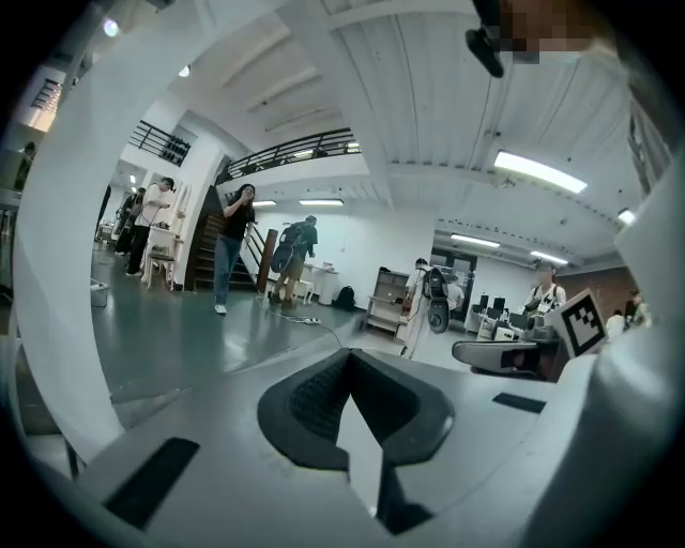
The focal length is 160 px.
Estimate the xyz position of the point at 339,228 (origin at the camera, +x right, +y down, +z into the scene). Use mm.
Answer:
(-117, -1055, 3810)

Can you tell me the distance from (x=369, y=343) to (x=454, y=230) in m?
3.428

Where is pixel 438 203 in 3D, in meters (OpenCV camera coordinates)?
(1.944, -1.422, 2.936)

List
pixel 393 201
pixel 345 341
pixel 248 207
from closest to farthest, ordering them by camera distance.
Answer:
pixel 248 207 < pixel 345 341 < pixel 393 201

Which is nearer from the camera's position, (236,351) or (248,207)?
(236,351)

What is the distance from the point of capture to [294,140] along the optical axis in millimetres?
3234

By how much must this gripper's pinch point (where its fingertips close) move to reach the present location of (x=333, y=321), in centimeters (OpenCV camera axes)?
(-17.5, 68.3, 221.8)

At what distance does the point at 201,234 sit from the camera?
1765mm

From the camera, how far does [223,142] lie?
169.74 inches

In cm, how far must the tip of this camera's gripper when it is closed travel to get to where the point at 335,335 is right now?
200.4

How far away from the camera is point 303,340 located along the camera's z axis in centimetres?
148.2

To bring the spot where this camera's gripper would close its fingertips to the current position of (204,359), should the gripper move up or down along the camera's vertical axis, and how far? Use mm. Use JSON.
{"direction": "down", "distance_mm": 497}

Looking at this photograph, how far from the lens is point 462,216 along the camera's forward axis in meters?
3.062

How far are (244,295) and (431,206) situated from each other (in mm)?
4023

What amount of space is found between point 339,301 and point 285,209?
3212 mm

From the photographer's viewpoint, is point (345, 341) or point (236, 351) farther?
point (345, 341)

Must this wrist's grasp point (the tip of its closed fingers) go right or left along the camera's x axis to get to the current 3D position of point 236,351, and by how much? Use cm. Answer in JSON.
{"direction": "left", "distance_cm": 79.5}

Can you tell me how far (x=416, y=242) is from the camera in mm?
3191

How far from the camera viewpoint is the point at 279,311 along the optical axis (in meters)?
2.138

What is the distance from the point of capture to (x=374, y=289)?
130.29 inches

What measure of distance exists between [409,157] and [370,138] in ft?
2.446

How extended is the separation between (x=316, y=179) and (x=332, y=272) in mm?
1864

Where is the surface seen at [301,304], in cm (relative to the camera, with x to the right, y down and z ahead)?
(-79.4, 59.4, 286.4)

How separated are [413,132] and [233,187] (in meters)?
4.791

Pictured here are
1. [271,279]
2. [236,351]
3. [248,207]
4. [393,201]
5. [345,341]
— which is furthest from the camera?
[271,279]

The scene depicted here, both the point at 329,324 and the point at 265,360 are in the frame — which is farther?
the point at 329,324

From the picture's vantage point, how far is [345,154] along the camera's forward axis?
8.093 ft
